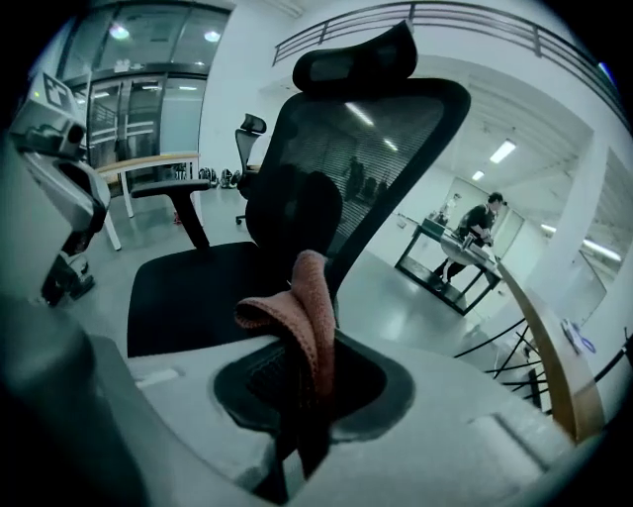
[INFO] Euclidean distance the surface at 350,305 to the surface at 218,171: 150.8 inches
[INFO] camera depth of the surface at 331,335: 3.4 inches
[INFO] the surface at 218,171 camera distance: 109.3 inches
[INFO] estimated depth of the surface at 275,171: 14.9 inches
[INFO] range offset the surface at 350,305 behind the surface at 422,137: 33.9 inches
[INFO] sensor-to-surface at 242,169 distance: 48.7 inches
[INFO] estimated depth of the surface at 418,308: 44.4 inches
